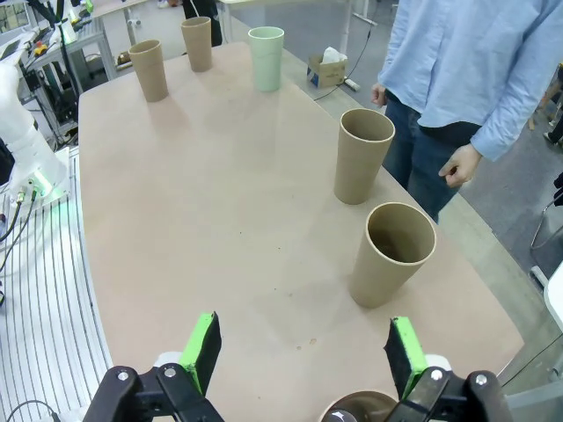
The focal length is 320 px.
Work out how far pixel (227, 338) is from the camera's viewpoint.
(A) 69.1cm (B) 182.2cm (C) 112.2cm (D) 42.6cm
(D)
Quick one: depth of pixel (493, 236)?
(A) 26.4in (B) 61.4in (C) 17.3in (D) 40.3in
(B)
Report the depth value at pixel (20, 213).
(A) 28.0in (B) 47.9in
(A)
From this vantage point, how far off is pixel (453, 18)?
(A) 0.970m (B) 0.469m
(B)
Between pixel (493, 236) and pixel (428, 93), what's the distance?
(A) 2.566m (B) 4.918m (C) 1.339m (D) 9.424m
(C)
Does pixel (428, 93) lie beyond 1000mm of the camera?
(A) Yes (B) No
(B)
